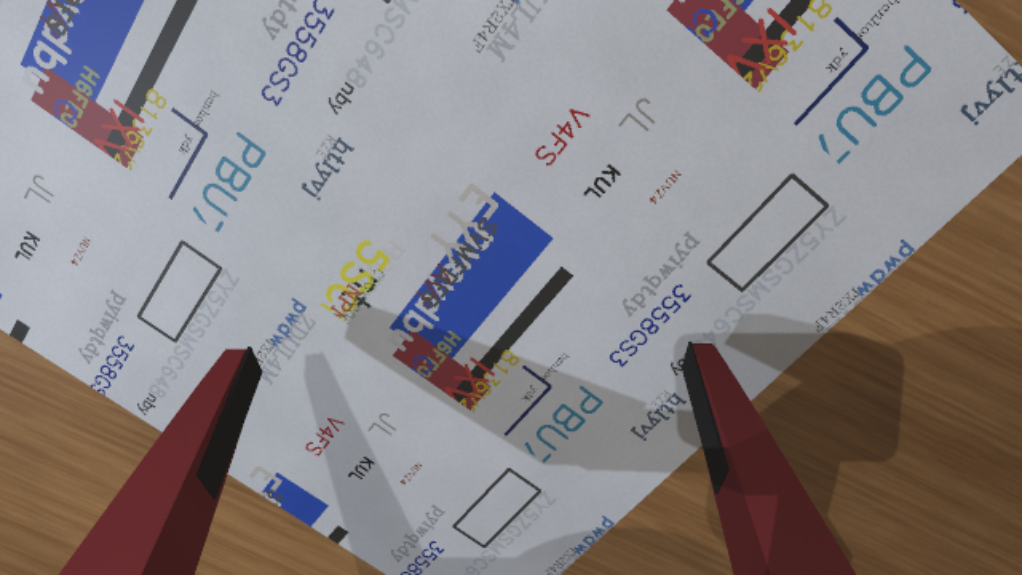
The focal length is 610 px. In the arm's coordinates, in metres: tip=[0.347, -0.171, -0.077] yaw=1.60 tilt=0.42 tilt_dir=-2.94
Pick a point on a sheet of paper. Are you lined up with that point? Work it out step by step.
Sheet of paper: at (473, 230)
Where the gripper would land: (480, 324)
Error right in the image ≈ -0.001 m
Error up in the image ≈ 0.025 m
Image right, in the arm's axes = (cos(yaw), sin(yaw)) = (cos(1.60), sin(1.60)) = (-0.029, 1.000)
Image up, in the arm's axes = (-sin(yaw), cos(yaw)) = (-1.000, -0.029)
Move = error right × image right + error up × image up = -0.001 × (-0.029, 1.000) + 0.025 × (-1.000, -0.029) = (-0.025, -0.002) m
Target = tip + move = (0.347, -0.171) + (-0.025, -0.002) = (0.322, -0.173) m
Length of the move = √((-0.025)² + (-0.002)²) = 0.025 m
Lined up (within 0.02 m)? 0.025 ≥ 0.02, so no
